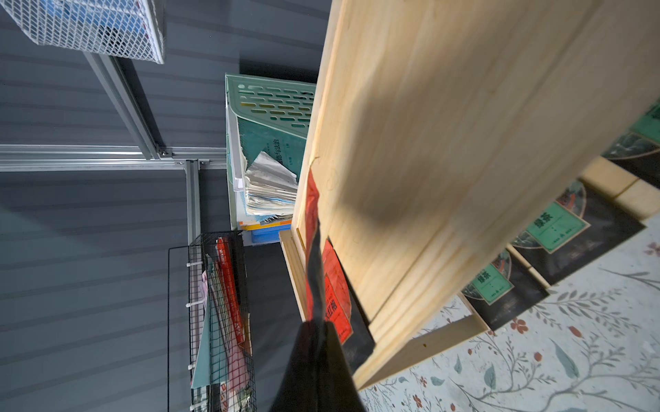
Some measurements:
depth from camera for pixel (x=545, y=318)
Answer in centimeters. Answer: 23.9 cm
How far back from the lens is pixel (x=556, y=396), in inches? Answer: 9.2 in
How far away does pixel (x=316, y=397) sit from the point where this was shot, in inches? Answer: 2.4 in
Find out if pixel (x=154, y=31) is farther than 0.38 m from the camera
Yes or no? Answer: no
